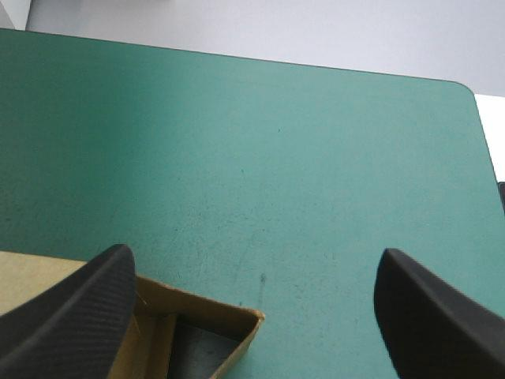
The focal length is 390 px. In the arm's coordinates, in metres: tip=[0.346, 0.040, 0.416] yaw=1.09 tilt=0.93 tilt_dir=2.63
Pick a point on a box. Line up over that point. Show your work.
Box: at (183, 335)
Spot straight below the gripper: (234, 376)
Error right in the picture ≈ -0.055 m
Error up in the picture ≈ 0.037 m
Picture right, in the arm's axes = (cos(yaw), sin(yaw)) = (cos(1.09), sin(1.09)) = (0.462, 0.887)
Picture up, in the arm's axes = (-sin(yaw), cos(yaw)) = (-0.887, 0.462)
Move = error right × picture right + error up × picture up = -0.055 × (0.462, 0.887) + 0.037 × (-0.887, 0.462) = (-0.058, -0.032) m
Goal = tip + move = (0.346, 0.040) + (-0.058, -0.032) = (0.288, 0.008) m
Length of the move = √((-0.058)² + (-0.032)²) = 0.066 m
Lined up already (within 0.02 m)? 0.066 ≥ 0.02, so no
